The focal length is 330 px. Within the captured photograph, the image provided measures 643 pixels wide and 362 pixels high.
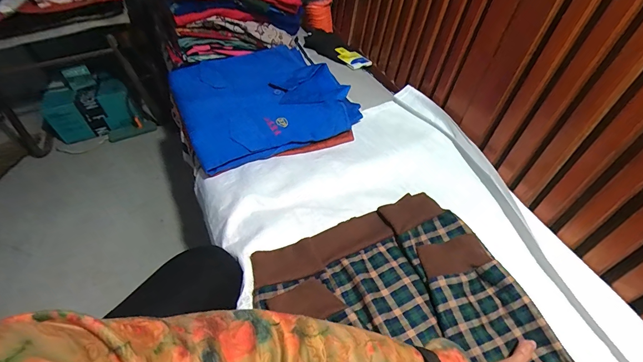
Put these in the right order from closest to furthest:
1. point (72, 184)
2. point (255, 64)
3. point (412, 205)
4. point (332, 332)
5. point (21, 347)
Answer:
point (21, 347)
point (332, 332)
point (412, 205)
point (255, 64)
point (72, 184)

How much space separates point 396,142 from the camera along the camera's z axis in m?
0.65

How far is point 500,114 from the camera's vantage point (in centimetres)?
56.3

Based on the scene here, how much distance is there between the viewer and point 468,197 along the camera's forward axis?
0.60 m

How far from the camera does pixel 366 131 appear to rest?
0.68m

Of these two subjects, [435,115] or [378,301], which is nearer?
[378,301]

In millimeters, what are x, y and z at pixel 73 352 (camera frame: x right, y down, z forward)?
(-130, 90, 174)

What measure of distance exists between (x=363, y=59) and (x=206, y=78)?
406 millimetres

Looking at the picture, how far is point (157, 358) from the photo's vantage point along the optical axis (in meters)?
0.20

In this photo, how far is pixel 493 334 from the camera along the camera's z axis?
42.2cm

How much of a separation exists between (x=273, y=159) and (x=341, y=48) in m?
0.47

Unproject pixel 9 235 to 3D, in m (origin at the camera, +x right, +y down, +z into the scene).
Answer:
(-0.993, 0.174, 1.061)

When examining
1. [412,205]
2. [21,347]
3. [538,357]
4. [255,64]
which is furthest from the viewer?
[255,64]

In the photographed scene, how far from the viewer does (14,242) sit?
3.462 ft

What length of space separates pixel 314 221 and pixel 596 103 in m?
0.42

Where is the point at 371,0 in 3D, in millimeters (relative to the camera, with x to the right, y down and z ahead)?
(126, -457, 843)

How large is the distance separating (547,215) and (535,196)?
0.115ft

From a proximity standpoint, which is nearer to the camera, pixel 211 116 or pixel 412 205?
pixel 412 205

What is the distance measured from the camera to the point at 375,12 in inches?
33.13

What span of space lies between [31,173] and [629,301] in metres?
1.60

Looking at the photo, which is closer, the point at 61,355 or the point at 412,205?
the point at 61,355

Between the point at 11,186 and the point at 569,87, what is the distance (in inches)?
61.83

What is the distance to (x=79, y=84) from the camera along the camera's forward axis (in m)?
1.23
